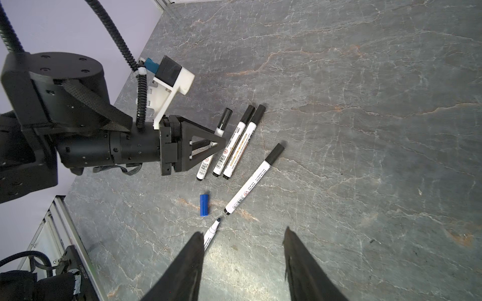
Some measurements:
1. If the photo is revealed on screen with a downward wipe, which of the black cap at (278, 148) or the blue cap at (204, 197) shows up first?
The black cap.
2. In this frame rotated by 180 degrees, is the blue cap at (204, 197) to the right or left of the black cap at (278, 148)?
Right.
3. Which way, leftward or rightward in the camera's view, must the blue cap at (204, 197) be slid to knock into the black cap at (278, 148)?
Rightward.
